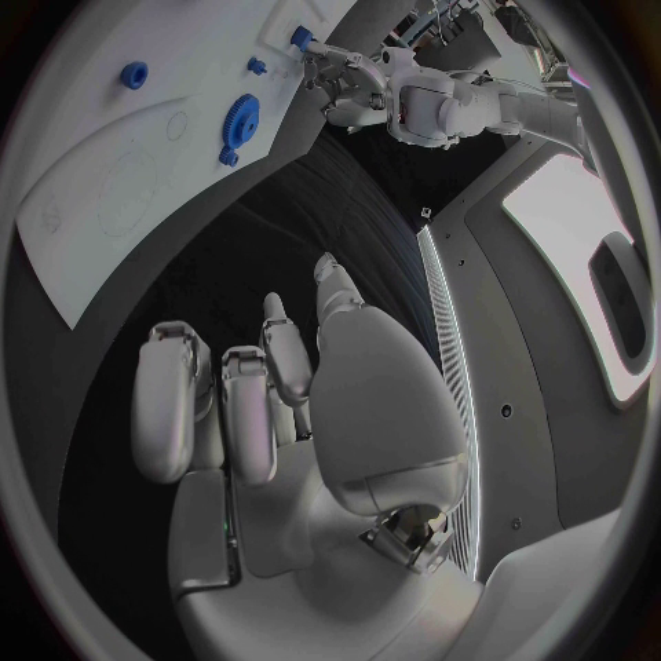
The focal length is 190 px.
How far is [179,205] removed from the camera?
0.157 m

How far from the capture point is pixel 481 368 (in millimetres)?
1248

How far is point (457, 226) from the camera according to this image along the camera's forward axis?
7.198 ft

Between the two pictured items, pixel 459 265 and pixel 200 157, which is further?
pixel 459 265

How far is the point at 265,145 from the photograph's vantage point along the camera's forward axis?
0.261 m

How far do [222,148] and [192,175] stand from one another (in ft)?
0.168

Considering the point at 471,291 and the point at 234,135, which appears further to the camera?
the point at 471,291

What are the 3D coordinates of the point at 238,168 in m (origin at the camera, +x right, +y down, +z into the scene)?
(-0.137, -0.207, 0.236)

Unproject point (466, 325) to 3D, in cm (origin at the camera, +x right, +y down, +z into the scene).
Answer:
(141.3, -3.8, 154.7)

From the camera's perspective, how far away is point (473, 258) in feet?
5.821

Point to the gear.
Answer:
(243, 123)

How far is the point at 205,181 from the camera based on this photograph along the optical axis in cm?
17.9

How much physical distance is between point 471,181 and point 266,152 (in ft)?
12.362

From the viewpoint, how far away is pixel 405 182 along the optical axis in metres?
2.506

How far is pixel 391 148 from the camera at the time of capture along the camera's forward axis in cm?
224.0

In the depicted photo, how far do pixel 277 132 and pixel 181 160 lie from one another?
257mm

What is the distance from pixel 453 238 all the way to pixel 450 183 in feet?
3.439

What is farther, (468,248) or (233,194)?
(468,248)
